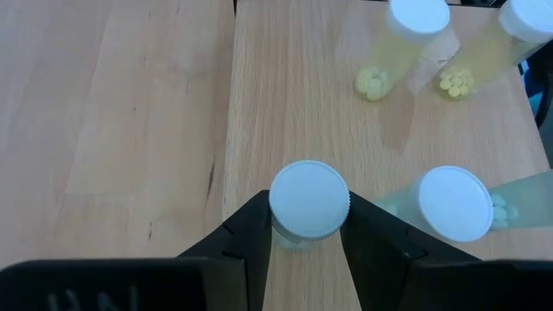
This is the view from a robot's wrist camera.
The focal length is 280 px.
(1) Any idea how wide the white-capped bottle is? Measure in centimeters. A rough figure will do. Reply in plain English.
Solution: Around 3 cm across.
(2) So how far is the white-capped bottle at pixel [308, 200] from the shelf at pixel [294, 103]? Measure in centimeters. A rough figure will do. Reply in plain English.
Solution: I get 9 cm.
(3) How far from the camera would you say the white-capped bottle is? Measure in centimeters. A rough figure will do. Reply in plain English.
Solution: Approximately 9 cm.
